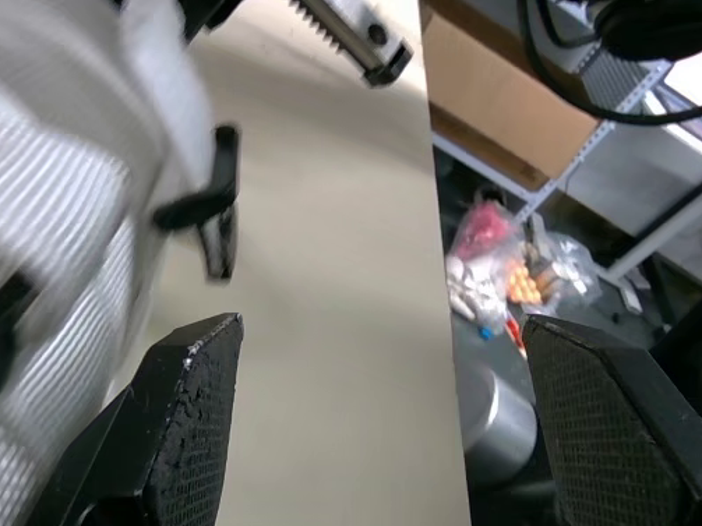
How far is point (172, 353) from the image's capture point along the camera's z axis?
0.077 meters

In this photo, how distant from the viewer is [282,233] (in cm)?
18.3

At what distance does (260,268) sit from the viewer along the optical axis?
16.6cm

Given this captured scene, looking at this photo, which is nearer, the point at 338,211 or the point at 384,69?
the point at 384,69

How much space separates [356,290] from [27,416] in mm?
130

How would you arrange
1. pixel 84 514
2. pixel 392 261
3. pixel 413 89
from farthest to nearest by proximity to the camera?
pixel 413 89, pixel 392 261, pixel 84 514

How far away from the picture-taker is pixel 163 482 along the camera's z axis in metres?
0.061

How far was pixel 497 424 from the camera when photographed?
0.314 m

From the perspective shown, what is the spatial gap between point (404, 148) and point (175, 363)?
0.216 meters

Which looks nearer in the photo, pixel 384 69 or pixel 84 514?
pixel 84 514

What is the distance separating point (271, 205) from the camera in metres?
0.190

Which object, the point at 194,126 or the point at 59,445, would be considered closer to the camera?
the point at 59,445

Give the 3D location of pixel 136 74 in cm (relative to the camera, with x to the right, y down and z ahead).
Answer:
(-3.6, -3.1, 9.2)

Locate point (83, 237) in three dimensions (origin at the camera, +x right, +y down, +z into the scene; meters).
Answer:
(-0.032, -0.003, 0.065)

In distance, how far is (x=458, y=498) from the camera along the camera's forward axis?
148 millimetres

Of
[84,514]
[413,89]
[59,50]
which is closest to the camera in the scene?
[84,514]

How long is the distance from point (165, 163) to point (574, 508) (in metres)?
0.083

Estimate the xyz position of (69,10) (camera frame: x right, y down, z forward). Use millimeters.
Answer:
(-47, -42, 91)

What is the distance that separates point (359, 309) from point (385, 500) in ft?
0.206

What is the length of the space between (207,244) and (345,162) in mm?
132

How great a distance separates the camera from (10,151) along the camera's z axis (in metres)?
0.064

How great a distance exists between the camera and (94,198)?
0.068 metres

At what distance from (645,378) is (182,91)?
8.5 centimetres
